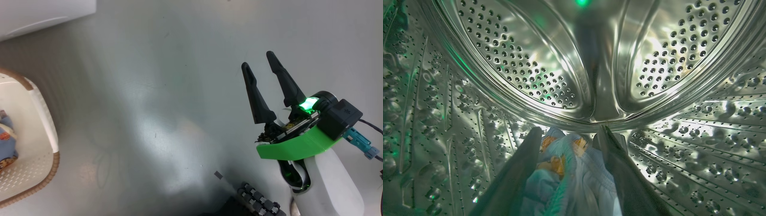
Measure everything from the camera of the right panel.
Q: Can you tell how far the spot at (723, 136) is from the camera? Roughly is fine.
A: 7 inches
Q: camera to the spot at (709, 118) distance pls
Roughly is fine.
A: 9 inches
Q: What is the true 3D distance from the spot at (481, 122) to the spot at (704, 61)? Roughly is fine.
A: 15 inches
Q: The spot at (704, 61) vs the spot at (710, 157): is the first one nearer the camera? Return a boolean.
A: false
Q: Which one is more in the foreground, the spot at (657, 181) or the spot at (481, 122)?
A: the spot at (657, 181)
